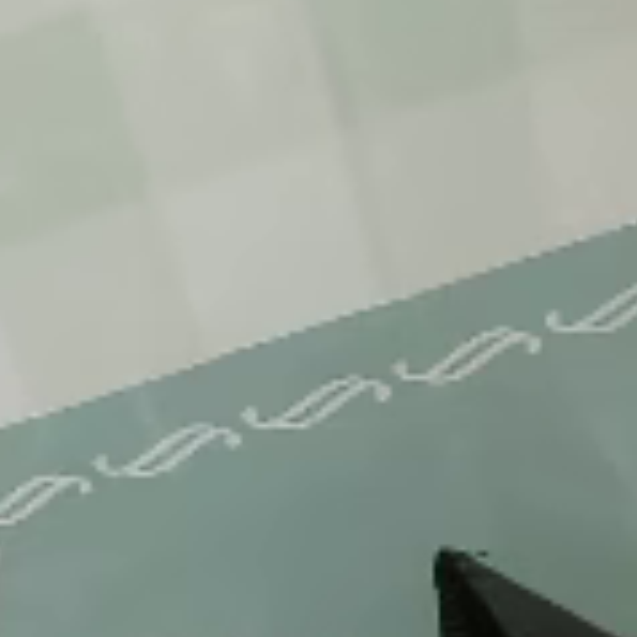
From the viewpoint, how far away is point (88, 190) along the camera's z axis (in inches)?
10.27

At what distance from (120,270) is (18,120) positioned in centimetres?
3.7

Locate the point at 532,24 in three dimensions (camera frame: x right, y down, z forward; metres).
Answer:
(0.042, -0.058, 0.262)

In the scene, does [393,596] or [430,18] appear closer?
[430,18]

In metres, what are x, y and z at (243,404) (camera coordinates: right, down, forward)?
(-0.017, 0.019, 0.285)

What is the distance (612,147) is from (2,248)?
128 millimetres

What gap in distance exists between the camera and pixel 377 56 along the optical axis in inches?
10.22

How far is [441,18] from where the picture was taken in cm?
25.9

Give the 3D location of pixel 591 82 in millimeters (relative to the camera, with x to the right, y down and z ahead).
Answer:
(55, -48, 269)

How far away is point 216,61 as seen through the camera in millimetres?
255

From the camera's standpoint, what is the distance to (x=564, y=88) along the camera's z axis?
0.268 metres

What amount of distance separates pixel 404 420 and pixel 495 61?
3.20 inches

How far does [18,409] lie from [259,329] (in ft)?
0.182

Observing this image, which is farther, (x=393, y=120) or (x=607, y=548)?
(x=607, y=548)

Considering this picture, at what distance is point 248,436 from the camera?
0.288 metres

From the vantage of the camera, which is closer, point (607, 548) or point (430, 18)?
point (430, 18)

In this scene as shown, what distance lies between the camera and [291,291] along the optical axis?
0.276 m

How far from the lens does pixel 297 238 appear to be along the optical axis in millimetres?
272

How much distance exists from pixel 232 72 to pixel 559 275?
0.277 ft

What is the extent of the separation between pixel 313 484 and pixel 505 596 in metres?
0.191

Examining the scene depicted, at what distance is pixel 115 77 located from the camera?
0.830 feet
